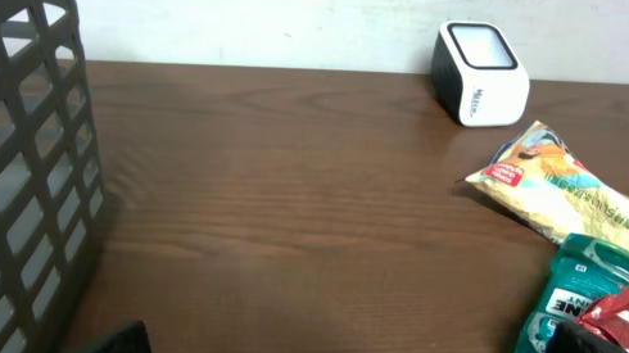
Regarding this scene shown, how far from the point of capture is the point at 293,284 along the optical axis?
286 mm

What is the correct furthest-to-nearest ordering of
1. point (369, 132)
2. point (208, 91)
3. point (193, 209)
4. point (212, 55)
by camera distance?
1. point (212, 55)
2. point (208, 91)
3. point (369, 132)
4. point (193, 209)

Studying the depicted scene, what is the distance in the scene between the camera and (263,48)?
569 millimetres

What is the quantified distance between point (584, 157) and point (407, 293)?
1.005 feet

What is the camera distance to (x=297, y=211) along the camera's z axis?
1.140ft

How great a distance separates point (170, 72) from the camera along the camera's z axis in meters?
0.551

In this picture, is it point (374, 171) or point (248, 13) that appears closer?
point (374, 171)

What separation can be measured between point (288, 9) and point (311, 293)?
0.392 meters

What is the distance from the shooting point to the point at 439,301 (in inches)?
11.02

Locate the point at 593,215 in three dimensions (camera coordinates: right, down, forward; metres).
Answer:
(0.217, 0.030, 0.305)

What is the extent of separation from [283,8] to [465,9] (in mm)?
242

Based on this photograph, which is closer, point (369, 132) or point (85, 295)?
point (85, 295)

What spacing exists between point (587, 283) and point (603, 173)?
0.225 metres

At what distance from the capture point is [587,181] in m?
0.311

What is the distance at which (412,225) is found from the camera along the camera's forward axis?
1.120ft

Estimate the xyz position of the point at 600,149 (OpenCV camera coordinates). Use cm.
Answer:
(33.3, -3.2, 46.1)

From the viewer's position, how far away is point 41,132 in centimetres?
20.8

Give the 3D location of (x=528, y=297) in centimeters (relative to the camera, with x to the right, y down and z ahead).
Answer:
(15.4, 8.7, 28.5)

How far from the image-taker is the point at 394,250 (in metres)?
0.316

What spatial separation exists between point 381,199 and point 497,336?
0.490 feet

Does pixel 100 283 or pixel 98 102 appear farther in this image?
pixel 98 102

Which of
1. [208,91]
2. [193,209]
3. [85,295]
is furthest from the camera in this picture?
[208,91]
